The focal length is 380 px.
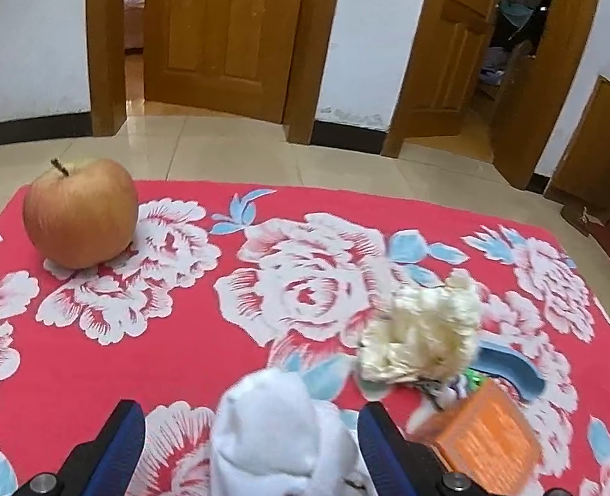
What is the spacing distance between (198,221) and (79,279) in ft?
0.30

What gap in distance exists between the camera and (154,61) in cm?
172.7

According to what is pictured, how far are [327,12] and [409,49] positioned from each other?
38.2 cm

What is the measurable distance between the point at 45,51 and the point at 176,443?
1.73m

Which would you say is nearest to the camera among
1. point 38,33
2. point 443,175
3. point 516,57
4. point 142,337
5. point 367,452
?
point 367,452

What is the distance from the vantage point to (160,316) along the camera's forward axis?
19.0 cm

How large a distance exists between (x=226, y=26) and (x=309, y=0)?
446mm

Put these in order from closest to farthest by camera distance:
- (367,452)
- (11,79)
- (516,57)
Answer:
(367,452), (11,79), (516,57)

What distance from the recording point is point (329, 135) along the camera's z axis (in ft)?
5.57

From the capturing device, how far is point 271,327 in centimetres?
20.0

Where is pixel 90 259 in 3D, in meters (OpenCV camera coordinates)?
(-0.121, 0.003, 0.193)

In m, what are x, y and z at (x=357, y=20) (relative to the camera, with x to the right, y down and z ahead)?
(0.241, -0.938, 1.360)

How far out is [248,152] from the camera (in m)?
1.55

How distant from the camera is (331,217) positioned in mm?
292

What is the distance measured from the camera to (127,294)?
197 mm

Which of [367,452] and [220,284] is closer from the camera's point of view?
[367,452]

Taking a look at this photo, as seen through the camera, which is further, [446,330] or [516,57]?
[516,57]

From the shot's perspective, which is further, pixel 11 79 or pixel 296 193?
pixel 11 79

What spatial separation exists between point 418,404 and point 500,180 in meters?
2.17

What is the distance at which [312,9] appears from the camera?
4.387 feet

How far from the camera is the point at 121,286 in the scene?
201 millimetres

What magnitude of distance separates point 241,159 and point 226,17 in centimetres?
75.5

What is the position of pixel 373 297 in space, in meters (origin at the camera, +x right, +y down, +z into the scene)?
(0.043, 0.030, 0.234)
